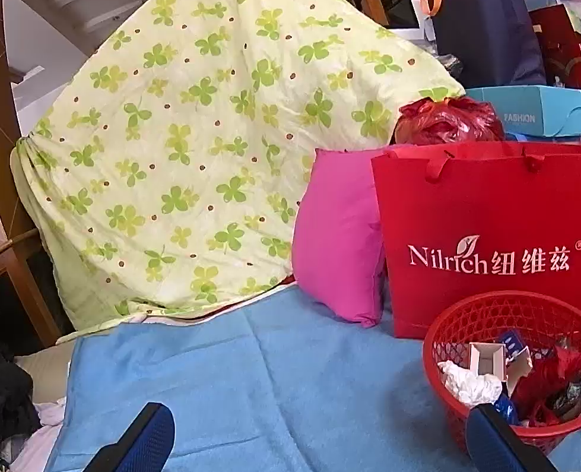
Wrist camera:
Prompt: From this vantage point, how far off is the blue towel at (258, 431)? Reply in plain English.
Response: Judging by eye, the blue towel at (258, 431) is 49.7 cm from the camera.

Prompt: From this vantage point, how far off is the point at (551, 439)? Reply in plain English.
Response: Judging by eye, the point at (551, 439) is 23.0 cm from the camera.

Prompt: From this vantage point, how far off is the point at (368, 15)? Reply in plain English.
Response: Judging by eye, the point at (368, 15) is 136.5 cm from the camera.

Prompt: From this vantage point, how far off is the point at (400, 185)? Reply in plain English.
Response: Judging by eye, the point at (400, 185) is 50.6 cm from the camera.

